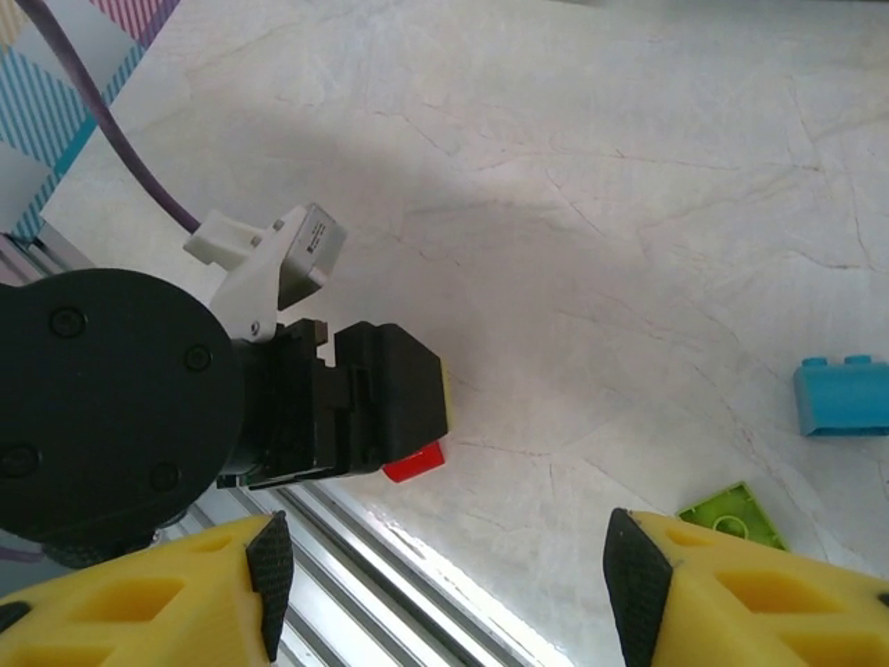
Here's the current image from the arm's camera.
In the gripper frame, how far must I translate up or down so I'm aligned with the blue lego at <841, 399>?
Down 4.6 centimeters.
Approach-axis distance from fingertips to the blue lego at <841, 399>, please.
11.5 centimeters.
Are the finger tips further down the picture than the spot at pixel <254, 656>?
No.
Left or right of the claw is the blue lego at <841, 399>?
Right.
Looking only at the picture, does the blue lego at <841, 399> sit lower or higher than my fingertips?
Higher.
